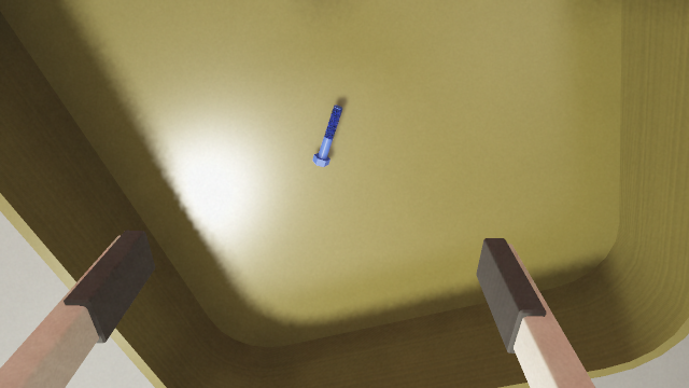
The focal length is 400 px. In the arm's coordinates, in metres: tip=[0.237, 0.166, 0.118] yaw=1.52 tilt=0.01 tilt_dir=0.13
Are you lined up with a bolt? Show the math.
Bolt: at (327, 138)
Spot straight below the gripper: (330, 137)
Gap right in the picture ≈ -0.001 m
Gap up in the picture ≈ 0.000 m
Picture right, in the arm's axes = (cos(yaw), sin(yaw)) = (cos(1.52), sin(1.52)) = (0.051, 0.999)
Picture up, in the arm's axes = (-sin(yaw), cos(yaw)) = (-0.999, 0.051)
Move = gap right · picture right + gap up · picture up = -0.001 · (0.051, 0.999) + 0.000 · (-0.999, 0.051) = (0.000, -0.001) m
New position = tip + move = (0.237, 0.166) + (0.000, -0.001) = (0.237, 0.165) m
Distance to move = √(0.000² + (-0.001)²) = 0.001 m
Lined up (within 0.02 m)? 0.001 < 0.02, so yes
